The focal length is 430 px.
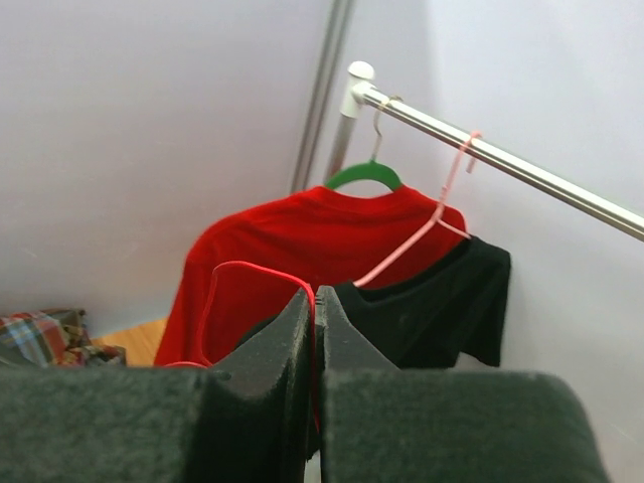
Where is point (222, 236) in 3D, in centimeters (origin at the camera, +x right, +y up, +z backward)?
(-11.0, 0.5, -48.8)

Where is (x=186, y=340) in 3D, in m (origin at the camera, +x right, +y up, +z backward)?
(-0.165, -0.121, -0.533)

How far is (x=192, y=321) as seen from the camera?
52.4cm

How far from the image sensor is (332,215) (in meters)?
0.539

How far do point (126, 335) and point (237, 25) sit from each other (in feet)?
1.900

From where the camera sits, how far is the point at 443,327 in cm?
63.0

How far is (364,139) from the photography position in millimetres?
818

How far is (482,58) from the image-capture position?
0.618m

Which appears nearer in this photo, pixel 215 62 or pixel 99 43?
pixel 99 43

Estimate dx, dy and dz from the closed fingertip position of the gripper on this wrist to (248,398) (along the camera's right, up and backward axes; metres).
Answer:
(-0.006, 0.003, 0.107)

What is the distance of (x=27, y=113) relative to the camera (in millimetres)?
577

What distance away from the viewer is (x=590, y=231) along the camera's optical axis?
0.548 m

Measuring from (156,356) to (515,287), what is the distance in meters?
0.513

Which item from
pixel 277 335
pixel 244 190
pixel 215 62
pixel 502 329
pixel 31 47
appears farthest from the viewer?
pixel 244 190

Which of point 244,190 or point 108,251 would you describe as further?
point 244,190

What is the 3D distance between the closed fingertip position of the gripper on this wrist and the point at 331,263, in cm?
43.1

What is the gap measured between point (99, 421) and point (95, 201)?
2.477 feet

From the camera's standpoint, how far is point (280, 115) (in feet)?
2.736

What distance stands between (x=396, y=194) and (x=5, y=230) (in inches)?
22.26

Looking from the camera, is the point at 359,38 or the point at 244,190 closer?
the point at 359,38

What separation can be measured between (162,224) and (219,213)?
0.115m

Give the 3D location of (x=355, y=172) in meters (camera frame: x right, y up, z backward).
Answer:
(0.042, 0.084, -0.526)

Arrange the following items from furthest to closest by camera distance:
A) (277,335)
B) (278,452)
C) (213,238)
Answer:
(213,238) > (277,335) > (278,452)

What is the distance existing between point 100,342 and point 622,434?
834 mm

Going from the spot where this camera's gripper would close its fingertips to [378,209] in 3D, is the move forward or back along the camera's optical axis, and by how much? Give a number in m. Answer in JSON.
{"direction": "forward", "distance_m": 0.411}

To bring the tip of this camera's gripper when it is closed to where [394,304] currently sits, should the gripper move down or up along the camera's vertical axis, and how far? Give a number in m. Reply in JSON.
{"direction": "down", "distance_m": 0.053}

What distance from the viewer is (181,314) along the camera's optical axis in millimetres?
516
